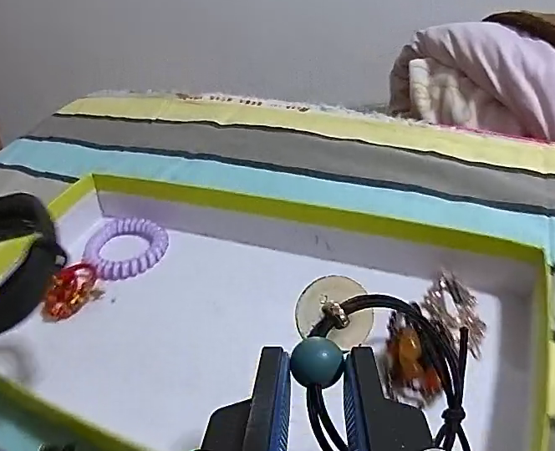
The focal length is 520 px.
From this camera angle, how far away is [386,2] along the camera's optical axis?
1242 millimetres

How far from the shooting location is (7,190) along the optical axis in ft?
1.252

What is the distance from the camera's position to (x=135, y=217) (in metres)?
0.323

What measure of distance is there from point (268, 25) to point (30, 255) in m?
1.215

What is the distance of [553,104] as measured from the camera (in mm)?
473

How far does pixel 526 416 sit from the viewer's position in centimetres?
18.2

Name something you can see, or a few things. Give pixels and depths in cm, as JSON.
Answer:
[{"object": "teal bead", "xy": [316, 362], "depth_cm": 11.6}]

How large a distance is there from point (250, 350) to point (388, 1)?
1.231 m

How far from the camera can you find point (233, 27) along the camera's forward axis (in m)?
1.254

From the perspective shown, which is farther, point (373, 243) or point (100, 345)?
point (373, 243)

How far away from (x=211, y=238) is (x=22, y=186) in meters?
0.191

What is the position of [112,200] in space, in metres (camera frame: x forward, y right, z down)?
(0.325, -0.108, -0.017)

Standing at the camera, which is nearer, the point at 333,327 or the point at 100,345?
the point at 333,327

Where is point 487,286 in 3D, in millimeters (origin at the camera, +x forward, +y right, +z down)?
(246, 107, 31)

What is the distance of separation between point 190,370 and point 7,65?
133.8 centimetres

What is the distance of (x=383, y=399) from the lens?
9.5cm

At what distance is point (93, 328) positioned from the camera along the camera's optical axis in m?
0.253

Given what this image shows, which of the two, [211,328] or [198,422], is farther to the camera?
[211,328]
